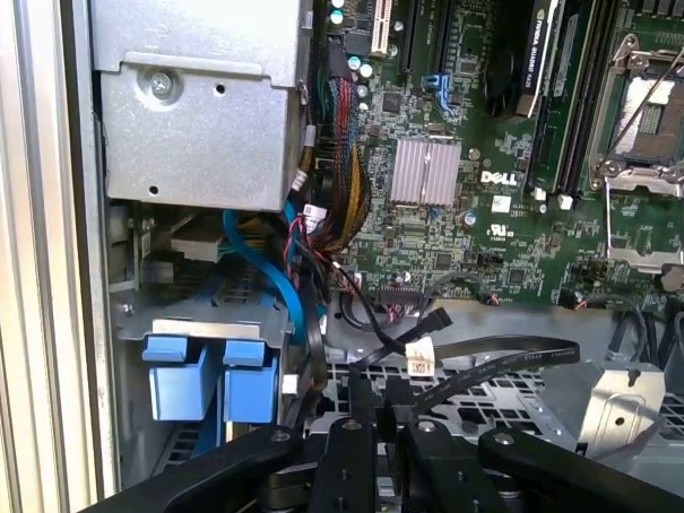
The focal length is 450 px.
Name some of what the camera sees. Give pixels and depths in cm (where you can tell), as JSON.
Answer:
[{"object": "blue-framed silver disk", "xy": [180, 392], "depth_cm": 19.1}, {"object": "loose black flat wire", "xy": [510, 362]}, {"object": "grey metal power-supply box", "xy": [197, 85], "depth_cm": 15.0}]

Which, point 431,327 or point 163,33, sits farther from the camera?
point 431,327

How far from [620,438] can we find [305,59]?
291 millimetres

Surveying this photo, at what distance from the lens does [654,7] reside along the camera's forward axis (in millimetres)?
281

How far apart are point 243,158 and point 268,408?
0.109 metres

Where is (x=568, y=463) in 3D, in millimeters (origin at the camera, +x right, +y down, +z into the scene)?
(50, 46, 97)

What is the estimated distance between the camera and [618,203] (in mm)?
320

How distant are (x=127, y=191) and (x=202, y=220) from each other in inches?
3.38

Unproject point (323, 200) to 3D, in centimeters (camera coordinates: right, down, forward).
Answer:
(-1.1, -3.5, 28.5)

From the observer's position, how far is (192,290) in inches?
8.51

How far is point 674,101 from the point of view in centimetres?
29.9

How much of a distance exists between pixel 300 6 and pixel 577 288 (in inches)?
11.53

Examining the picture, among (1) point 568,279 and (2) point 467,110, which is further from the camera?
(1) point 568,279

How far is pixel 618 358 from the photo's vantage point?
365 mm

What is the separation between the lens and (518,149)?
0.304 metres

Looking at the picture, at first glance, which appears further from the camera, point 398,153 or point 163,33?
point 398,153

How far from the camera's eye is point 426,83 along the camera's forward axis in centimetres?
28.0

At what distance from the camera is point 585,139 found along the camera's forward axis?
29.2cm
